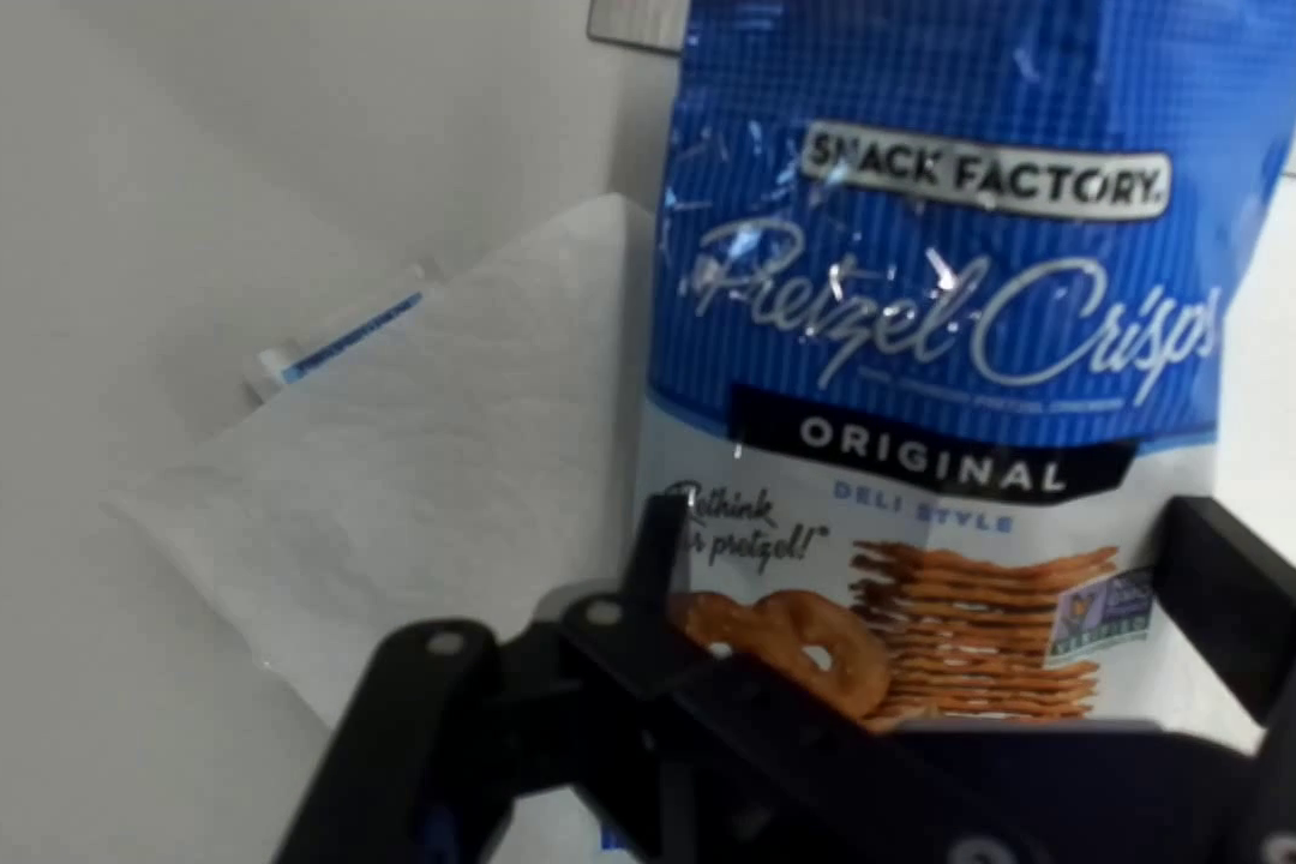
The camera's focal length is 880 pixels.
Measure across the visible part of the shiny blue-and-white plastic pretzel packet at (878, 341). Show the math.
Actual size ≈ 9.5 cm
Endpoints: (651, 320), (1221, 374)
Size in pixels = sqrt((1221 - 651)^2 + (374 - 320)^2) = 573 px
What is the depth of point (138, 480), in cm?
20.5
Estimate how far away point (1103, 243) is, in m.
0.125
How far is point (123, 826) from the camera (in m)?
0.219
